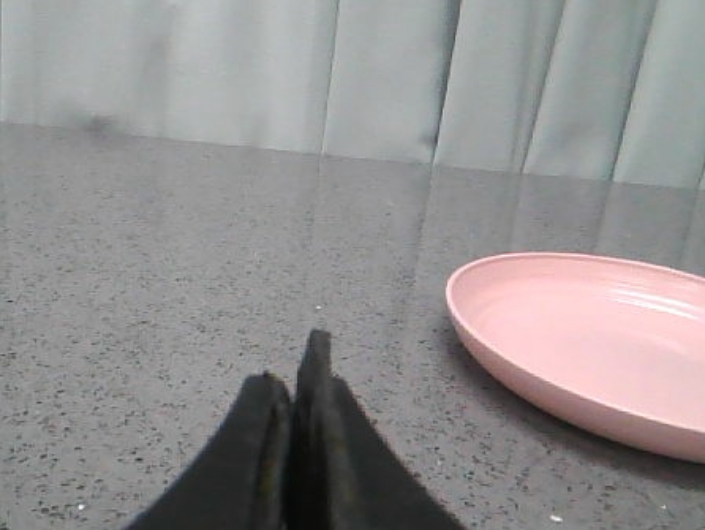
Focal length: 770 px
(1) Estimate depth: point [144, 268].
Solution: 444 millimeters.
(2) Could you estimate how far point [644, 146] is from the camera?
Solution: 824 millimeters.
(3) How far does the camera sit from point [329, 49]?
Solution: 749 millimeters.
